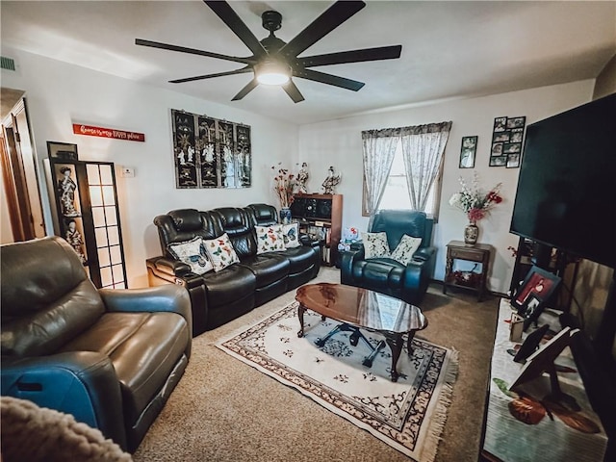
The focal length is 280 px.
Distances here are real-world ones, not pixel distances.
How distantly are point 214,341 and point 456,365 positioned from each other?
2080mm

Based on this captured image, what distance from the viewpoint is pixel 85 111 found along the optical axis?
271 cm

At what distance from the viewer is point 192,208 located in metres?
3.72

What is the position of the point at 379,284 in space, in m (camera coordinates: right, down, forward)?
(0.86, 0.64, 3.30)

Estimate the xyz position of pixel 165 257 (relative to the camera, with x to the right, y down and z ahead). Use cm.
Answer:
(-154, 29, 297)

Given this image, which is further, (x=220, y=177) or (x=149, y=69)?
(x=220, y=177)

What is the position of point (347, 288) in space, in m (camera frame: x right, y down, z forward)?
(0.39, 0.57, 2.72)

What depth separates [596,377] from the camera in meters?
1.32

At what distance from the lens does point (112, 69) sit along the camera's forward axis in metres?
2.74

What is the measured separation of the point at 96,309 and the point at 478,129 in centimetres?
442

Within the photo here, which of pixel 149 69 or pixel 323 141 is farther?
pixel 323 141

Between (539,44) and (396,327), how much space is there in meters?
2.47

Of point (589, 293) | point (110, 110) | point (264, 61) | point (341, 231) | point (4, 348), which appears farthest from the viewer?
point (341, 231)

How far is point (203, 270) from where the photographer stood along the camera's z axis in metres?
2.94

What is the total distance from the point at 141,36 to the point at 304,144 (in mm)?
3344

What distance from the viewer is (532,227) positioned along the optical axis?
192cm

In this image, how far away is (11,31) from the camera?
2.03 metres

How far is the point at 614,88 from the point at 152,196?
461 centimetres

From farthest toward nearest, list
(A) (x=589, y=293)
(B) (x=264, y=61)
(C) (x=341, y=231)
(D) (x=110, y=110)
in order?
(C) (x=341, y=231)
(D) (x=110, y=110)
(A) (x=589, y=293)
(B) (x=264, y=61)

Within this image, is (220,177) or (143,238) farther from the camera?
(220,177)

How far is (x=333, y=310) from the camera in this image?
7.40ft

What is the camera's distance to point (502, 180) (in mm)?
3451

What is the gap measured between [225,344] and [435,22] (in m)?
2.97
